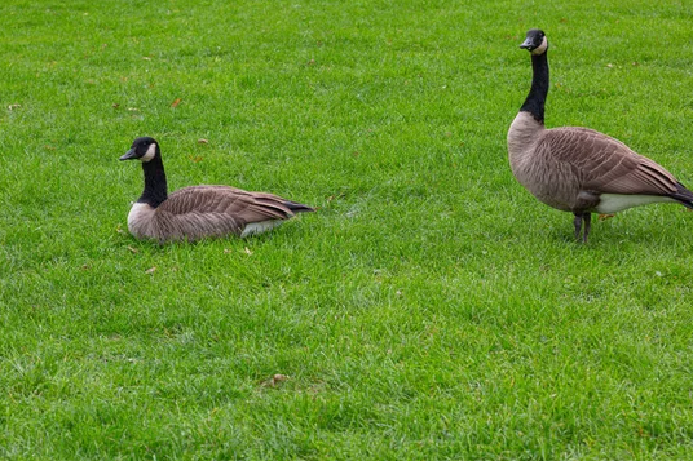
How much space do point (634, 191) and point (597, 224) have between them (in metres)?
1.99

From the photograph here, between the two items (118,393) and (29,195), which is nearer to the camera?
(118,393)

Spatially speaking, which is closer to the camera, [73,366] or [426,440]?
[426,440]

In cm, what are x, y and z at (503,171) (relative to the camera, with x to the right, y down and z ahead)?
(154, -58, 1589)

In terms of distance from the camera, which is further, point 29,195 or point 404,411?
point 29,195

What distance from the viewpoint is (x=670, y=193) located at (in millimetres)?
11559

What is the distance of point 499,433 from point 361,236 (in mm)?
5394

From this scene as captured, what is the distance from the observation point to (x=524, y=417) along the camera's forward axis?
26.6ft

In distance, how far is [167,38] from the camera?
2667 centimetres

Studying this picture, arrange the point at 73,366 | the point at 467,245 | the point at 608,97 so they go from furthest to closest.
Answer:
the point at 608,97 → the point at 467,245 → the point at 73,366

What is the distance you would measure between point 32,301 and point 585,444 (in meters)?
4.79

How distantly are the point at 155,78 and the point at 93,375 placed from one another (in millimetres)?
13595

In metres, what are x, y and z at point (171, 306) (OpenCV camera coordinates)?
(-1.18, 0.51, 10.86)

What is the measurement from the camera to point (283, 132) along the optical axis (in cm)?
1827

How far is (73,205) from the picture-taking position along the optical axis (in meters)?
14.7

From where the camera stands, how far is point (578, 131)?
42.0 ft

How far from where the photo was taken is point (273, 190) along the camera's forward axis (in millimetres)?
15416

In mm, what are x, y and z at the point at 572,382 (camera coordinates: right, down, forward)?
(1205, 815, 8660)

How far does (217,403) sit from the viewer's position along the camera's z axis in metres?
8.84

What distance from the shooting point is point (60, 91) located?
2175 centimetres

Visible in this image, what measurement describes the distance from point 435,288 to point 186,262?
216 centimetres

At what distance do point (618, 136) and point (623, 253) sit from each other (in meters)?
5.27

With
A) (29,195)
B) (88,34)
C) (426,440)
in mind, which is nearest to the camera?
(426,440)
